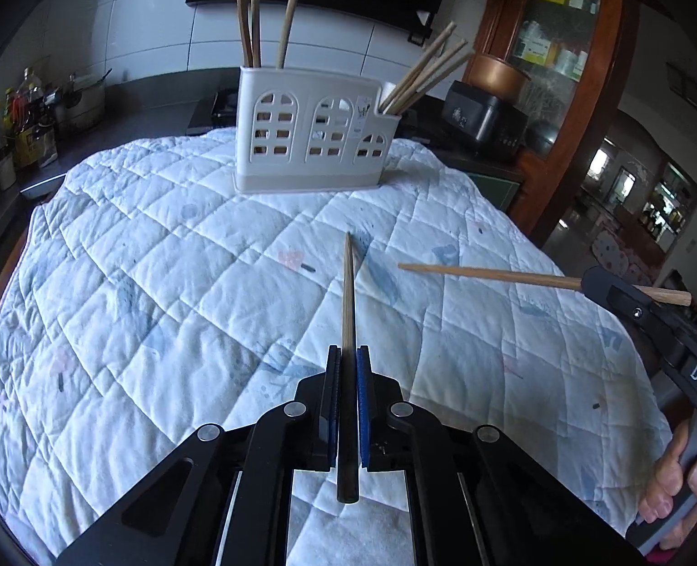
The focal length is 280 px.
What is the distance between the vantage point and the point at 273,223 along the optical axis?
26.3cm

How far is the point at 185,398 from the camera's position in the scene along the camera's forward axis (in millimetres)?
133

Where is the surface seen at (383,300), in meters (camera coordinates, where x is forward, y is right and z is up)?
(0.224, 0.028, -0.014)

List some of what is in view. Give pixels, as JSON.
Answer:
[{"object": "dark-ended chopstick", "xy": [348, 308]}]

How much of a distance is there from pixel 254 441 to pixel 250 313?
131 millimetres

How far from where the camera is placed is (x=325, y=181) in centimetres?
32.4

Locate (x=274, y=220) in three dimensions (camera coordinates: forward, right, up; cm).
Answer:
(26.6, -7.3, 6.1)

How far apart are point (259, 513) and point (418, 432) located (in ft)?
0.154

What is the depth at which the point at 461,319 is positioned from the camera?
22.9cm

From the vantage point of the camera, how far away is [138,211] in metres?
0.235

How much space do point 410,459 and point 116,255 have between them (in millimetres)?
270

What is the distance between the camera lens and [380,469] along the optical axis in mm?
68

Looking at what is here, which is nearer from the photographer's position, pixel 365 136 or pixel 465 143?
pixel 365 136

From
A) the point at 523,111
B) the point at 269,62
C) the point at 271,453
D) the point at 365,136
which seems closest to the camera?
the point at 271,453

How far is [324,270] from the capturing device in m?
0.234

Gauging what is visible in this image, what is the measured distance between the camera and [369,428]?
0.074 meters

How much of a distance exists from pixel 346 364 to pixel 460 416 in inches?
4.13

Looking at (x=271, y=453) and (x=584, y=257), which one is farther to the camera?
(x=584, y=257)
